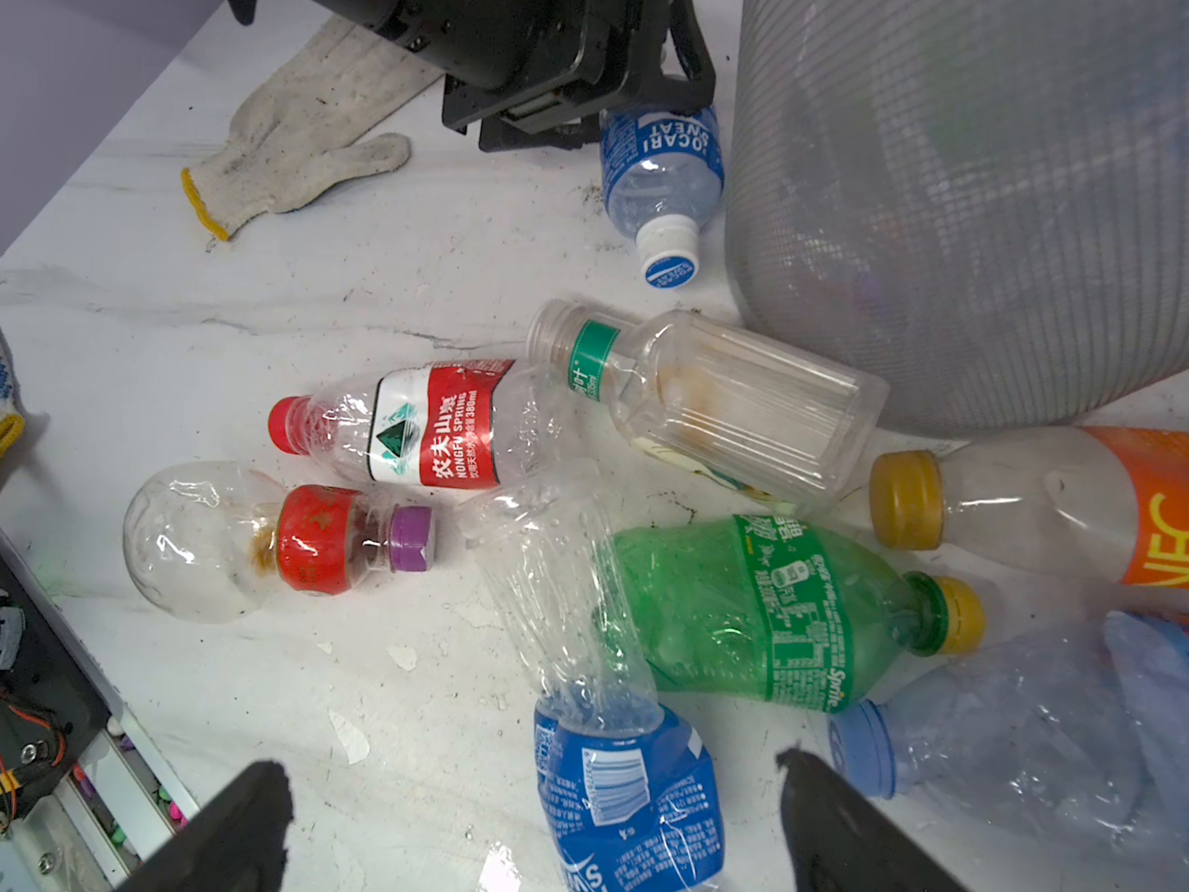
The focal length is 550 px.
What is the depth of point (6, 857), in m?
0.307
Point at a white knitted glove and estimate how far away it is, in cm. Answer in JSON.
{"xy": [346, 82], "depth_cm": 41.2}
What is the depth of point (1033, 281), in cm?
16.0
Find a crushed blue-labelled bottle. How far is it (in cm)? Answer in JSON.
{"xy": [626, 770], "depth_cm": 19.7}
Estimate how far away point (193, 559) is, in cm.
26.1
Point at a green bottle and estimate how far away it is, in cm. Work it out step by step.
Pixel: (773, 613)
Edge pixels: (783, 702), (807, 523)
Size in pixels = √((807 - 783)² + (702 - 523)²) = 181 px
True size ≈ 7.1 cm
Distance from the camera = focal length · true size / size in pixels = 550 · 7.1 / 181 = 21.6 cm
